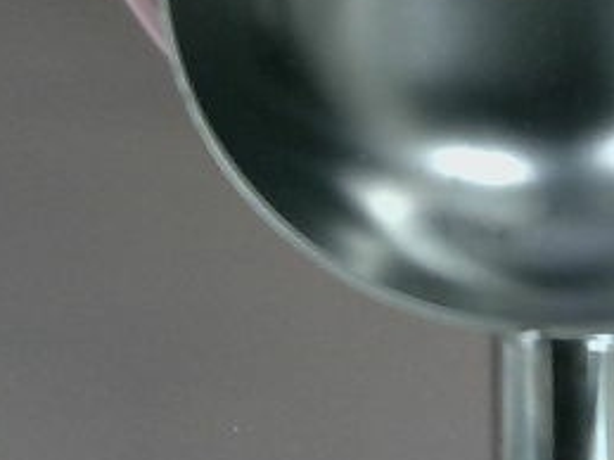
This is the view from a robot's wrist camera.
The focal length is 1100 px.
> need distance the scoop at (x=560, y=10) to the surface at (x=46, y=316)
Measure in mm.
About 171 millimetres.
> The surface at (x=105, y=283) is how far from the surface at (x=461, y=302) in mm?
About 158 millimetres.
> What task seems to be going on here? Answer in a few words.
Can't tell from this view
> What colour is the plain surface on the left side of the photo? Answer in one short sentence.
It is a brownish grey.
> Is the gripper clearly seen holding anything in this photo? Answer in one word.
No
